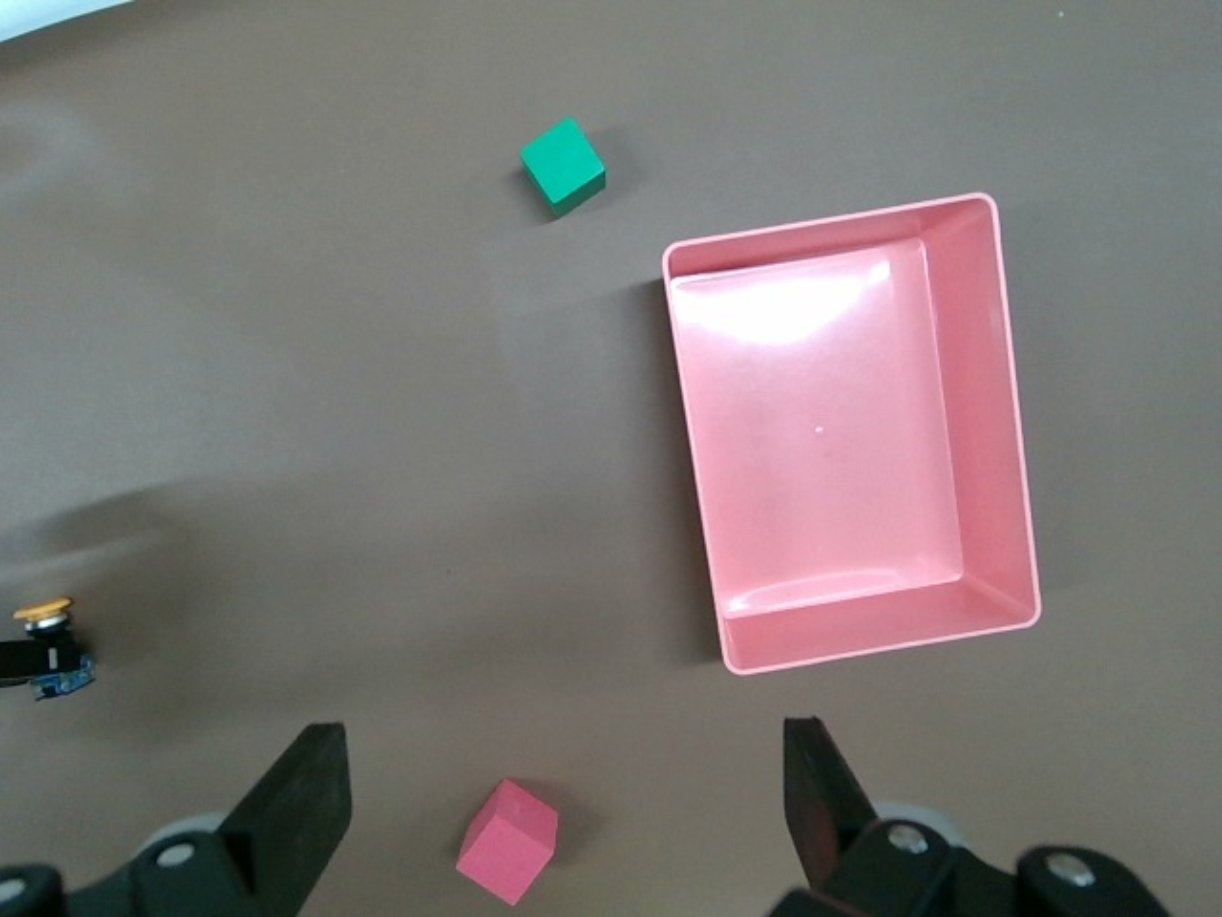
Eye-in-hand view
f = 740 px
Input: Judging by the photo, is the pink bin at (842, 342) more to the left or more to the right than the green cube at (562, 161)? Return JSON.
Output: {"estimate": "right"}
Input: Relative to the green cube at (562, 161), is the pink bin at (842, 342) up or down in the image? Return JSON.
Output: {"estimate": "down"}
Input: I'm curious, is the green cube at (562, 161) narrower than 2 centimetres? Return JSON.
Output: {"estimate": false}
